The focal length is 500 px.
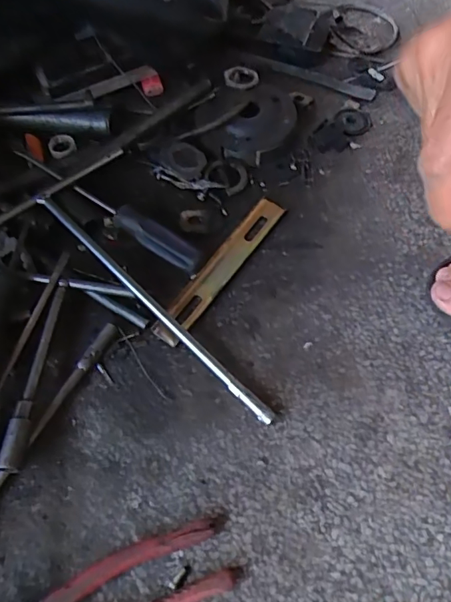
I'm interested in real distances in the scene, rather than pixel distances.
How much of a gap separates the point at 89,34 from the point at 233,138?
7.34 inches

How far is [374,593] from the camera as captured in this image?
339mm

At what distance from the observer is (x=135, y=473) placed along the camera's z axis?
0.37 meters

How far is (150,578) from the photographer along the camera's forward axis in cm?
34.1

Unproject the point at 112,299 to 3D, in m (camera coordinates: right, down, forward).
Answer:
(-0.098, -0.001, 0.434)

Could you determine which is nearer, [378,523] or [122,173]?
[378,523]

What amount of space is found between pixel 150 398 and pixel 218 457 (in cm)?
7.2

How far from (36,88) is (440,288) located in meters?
0.44

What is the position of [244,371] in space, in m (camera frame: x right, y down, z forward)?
(0.016, 0.059, 0.415)

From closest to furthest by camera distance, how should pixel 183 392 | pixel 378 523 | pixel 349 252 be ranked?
pixel 378 523, pixel 183 392, pixel 349 252

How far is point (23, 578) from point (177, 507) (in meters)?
0.11

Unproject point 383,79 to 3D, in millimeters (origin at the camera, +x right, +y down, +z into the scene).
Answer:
(182, -255, 585)

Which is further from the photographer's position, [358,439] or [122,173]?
[122,173]

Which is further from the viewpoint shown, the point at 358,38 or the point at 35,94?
the point at 358,38

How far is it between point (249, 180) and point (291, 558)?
0.35 meters

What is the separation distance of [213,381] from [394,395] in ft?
0.48

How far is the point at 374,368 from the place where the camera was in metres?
0.42

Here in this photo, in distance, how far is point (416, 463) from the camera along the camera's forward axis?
0.38 m

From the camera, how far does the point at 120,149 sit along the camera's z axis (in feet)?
1.64

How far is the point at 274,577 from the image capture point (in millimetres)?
344

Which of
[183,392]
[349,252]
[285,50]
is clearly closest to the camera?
[183,392]

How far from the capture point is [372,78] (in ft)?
1.93

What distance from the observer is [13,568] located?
34.1 centimetres
